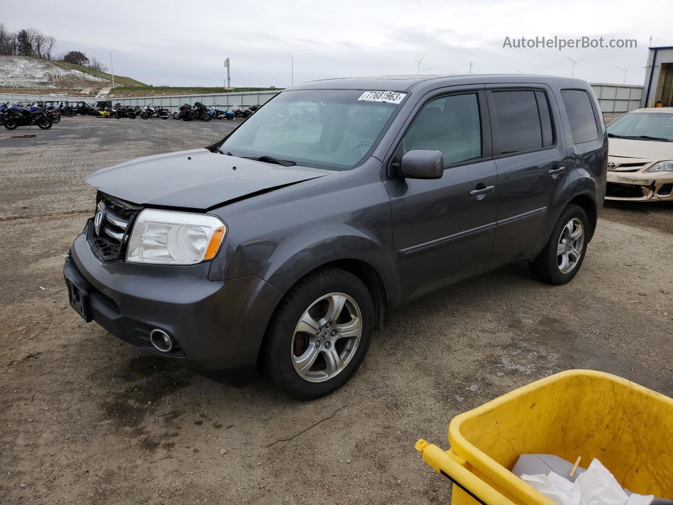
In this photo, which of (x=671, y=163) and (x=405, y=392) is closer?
(x=405, y=392)

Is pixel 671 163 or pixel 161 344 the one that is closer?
pixel 161 344

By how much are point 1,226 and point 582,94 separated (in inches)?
265

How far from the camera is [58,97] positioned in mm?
66688

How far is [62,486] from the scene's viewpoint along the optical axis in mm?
2418

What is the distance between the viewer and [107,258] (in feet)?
9.33

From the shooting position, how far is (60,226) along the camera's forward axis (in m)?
6.70

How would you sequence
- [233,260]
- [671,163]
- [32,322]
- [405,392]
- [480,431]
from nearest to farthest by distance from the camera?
[480,431], [233,260], [405,392], [32,322], [671,163]

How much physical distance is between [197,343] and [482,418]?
1372mm

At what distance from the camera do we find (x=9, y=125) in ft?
81.7

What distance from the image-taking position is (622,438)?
207cm

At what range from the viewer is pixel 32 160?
1340 centimetres

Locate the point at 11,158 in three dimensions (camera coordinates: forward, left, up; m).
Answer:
(13.75, 8.25, 2.40)

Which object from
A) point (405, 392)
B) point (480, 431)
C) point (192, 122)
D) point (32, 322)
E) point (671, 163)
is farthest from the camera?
point (192, 122)

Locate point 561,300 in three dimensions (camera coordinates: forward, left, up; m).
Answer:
(4.67, -1.94, -0.41)

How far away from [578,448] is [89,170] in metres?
11.7

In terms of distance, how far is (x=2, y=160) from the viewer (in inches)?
518

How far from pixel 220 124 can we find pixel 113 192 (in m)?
30.1

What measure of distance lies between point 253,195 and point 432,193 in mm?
1238

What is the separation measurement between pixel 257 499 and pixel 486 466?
1.25 metres

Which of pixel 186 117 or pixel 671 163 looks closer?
pixel 671 163

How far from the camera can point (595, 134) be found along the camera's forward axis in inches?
199

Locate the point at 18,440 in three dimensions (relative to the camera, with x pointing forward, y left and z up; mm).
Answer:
(2729, 1605, -947)
